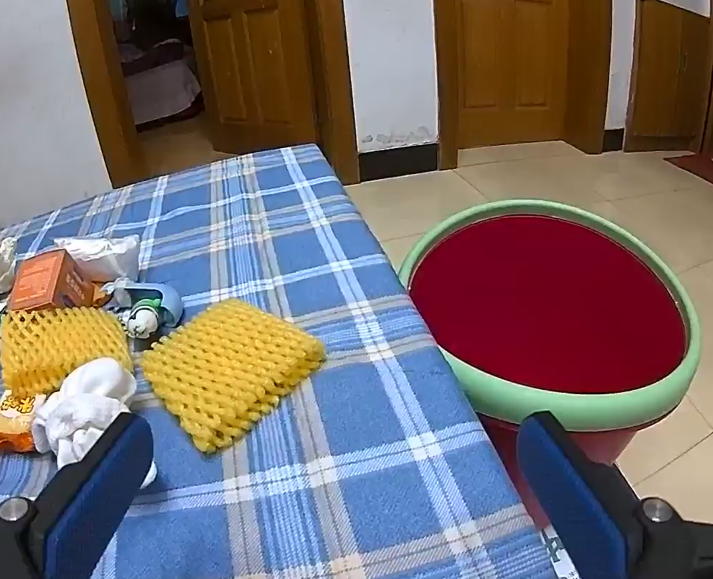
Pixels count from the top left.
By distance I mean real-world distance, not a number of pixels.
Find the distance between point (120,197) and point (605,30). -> 220.1 centimetres.
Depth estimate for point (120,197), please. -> 46.4 centimetres.
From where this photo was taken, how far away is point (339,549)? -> 15.4 centimetres.
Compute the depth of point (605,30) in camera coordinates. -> 162.1 centimetres.
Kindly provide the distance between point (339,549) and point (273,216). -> 28.6 centimetres.
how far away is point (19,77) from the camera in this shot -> 114.2 centimetres.
